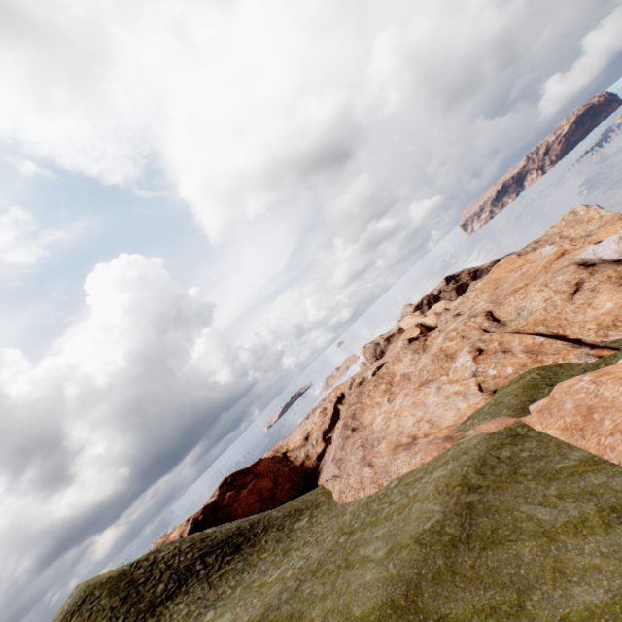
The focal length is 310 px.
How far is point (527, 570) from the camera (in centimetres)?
842

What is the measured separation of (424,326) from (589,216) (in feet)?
120

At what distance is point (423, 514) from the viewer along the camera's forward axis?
13031 mm

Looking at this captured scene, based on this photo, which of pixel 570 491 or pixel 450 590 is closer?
pixel 450 590

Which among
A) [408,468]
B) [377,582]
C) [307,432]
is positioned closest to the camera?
[377,582]

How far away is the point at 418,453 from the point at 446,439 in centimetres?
228

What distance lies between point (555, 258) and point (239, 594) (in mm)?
41818

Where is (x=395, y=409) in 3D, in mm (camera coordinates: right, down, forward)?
(8929, 10477, 33031)

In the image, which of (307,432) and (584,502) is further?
(307,432)

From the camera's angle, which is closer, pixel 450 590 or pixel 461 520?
pixel 450 590

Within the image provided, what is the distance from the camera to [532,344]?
955 inches

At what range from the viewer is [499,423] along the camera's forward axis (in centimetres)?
1725

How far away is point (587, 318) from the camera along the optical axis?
23.5 metres

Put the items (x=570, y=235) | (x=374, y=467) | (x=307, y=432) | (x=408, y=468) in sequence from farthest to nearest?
(x=307, y=432)
(x=570, y=235)
(x=374, y=467)
(x=408, y=468)

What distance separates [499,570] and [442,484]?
5.87 m

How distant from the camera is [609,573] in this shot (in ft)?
22.9

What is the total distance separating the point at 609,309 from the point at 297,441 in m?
54.1

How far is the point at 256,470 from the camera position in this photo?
44906mm

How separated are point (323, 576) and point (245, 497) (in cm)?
2938

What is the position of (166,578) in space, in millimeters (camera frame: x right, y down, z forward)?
(-10833, 20098, 23344)

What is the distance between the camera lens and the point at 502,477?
1275 centimetres

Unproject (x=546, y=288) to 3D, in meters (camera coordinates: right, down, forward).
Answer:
(20.96, -2.03, 27.66)

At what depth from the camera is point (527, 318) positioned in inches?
1147
